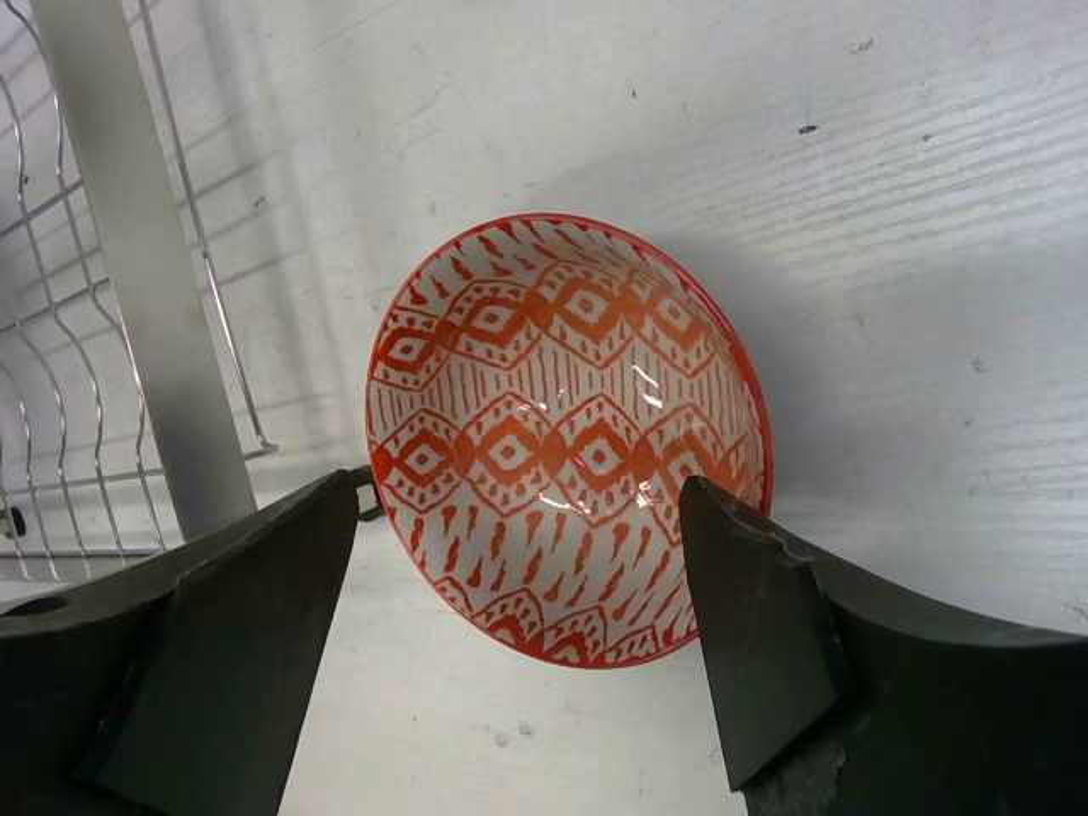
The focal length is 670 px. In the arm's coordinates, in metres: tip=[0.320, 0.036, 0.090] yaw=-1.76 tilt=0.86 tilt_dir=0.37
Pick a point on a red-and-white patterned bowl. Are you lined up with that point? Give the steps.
Red-and-white patterned bowl: pixel (556, 373)
Where the gripper would land if lowered vertically: (637, 437)
Offset right in the image: about -0.027 m
Offset up in the image: about 0.019 m
Image right, in the arm's axes = (cos(yaw), sin(yaw)) = (cos(-1.76), sin(-1.76)) = (-0.188, -0.982)
Image up, in the arm's axes = (-sin(yaw), cos(yaw)) = (0.982, -0.188)
Move = offset right * image right + offset up * image up = -0.027 * (-0.188, -0.982) + 0.019 * (0.982, -0.188) = (0.024, 0.023) m
New position = tip + move = (0.320, 0.036) + (0.024, 0.023) = (0.344, 0.059) m
Length of the move = sqrt(0.024^2 + 0.023^2) = 0.033 m
Lined up (within 0.02 m)? 0.033 >= 0.02, so no
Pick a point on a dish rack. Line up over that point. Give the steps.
Dish rack: pixel (89, 509)
Where the gripper would land if lowered vertically: (637, 437)
Offset right in the image: about -0.384 m
Offset up in the image: about -0.097 m
Image right, in the arm's axes = (cos(yaw), sin(yaw)) = (cos(-1.76), sin(-1.76)) = (-0.188, -0.982)
Image up, in the arm's axes = (-sin(yaw), cos(yaw)) = (0.982, -0.188)
Move = offset right * image right + offset up * image up = -0.384 * (-0.188, -0.982) + (-0.097) * (0.982, -0.188) = (-0.023, 0.395) m
New position = tip + move = (0.320, 0.036) + (-0.023, 0.395) = (0.297, 0.431) m
Length of the move = sqrt((-0.023)^2 + 0.395^2) = 0.396 m
Lined up before moving (within 0.02 m)? 0.396 >= 0.02, so no
